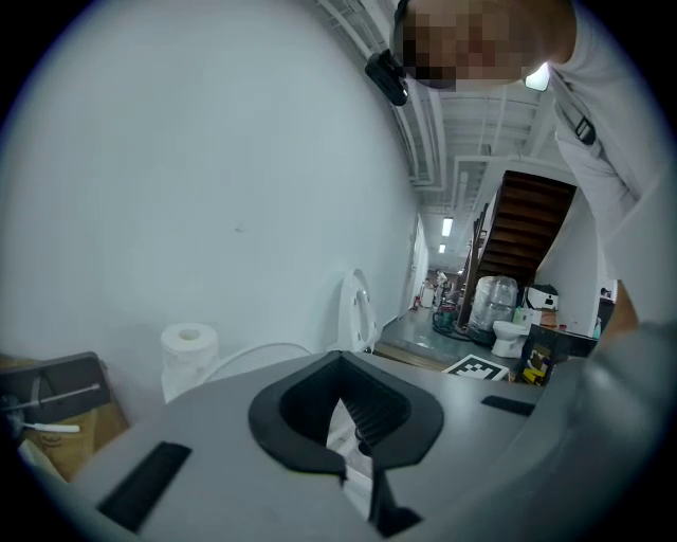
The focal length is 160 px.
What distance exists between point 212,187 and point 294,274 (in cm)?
42.8

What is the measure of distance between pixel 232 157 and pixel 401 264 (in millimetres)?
2196

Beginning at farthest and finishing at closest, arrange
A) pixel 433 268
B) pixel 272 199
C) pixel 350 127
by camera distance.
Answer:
pixel 433 268 → pixel 350 127 → pixel 272 199

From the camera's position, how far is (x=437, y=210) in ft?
8.92

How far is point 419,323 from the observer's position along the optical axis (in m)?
2.67

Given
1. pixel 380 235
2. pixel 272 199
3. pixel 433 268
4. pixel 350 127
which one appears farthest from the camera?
pixel 433 268

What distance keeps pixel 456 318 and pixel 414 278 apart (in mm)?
1196

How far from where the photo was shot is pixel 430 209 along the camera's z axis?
2780mm

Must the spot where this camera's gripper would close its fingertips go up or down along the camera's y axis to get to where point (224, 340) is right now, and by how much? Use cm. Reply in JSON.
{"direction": "down", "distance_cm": 17.3}

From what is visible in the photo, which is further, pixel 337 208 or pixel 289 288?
pixel 337 208

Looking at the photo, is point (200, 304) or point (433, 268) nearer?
point (200, 304)

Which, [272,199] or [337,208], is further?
[337,208]

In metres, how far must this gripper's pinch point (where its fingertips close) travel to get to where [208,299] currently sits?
0.47

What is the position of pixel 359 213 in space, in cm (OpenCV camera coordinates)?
(12.6, -37.7, 100.5)

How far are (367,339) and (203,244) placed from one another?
90.9 cm

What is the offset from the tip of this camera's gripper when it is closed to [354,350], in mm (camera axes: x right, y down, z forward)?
(62, 320, 587)

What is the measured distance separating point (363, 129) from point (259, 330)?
1.34 meters

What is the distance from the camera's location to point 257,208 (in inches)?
18.52

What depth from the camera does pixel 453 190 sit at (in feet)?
6.46

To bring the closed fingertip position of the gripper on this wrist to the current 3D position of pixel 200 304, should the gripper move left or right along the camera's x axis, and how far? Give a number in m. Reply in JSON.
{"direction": "left", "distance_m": 0.403}

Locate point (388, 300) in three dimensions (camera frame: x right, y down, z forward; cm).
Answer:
(61.1, 36.5, 192.9)

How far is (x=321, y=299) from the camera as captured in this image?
32.40 inches

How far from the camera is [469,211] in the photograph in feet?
8.15

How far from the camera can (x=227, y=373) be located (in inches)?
7.51

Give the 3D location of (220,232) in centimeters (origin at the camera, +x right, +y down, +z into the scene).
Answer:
(-34.0, -11.0, 38.9)

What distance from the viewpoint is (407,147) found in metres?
1.54

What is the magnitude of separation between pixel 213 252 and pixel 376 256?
1183 mm
